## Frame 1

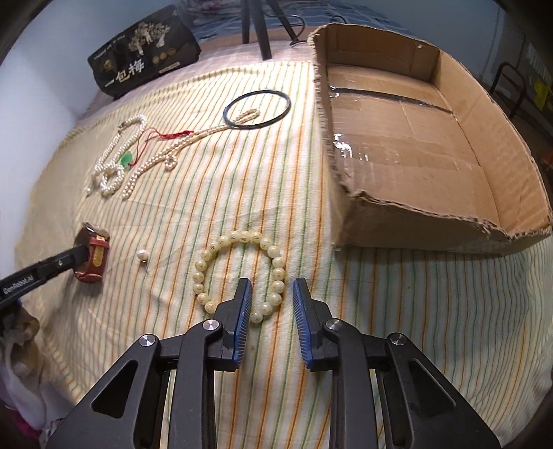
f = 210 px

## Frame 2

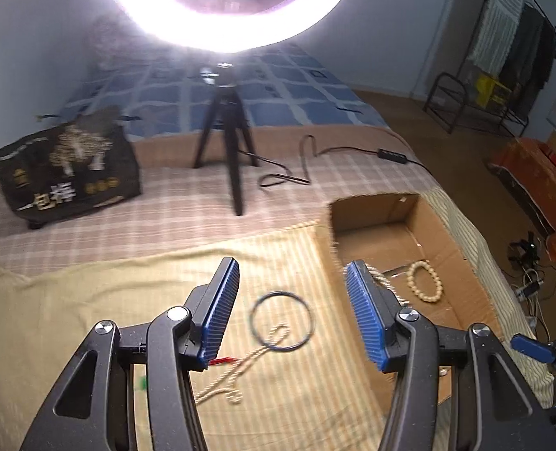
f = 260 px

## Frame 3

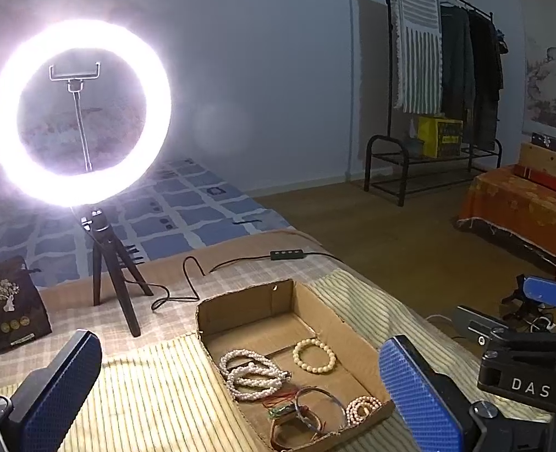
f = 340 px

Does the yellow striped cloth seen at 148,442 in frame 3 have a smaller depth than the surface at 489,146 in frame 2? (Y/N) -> Y
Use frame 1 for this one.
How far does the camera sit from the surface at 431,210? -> 0.115 metres
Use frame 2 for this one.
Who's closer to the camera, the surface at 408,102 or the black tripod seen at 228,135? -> the black tripod seen at 228,135
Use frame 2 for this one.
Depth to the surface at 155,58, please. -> 0.756 metres
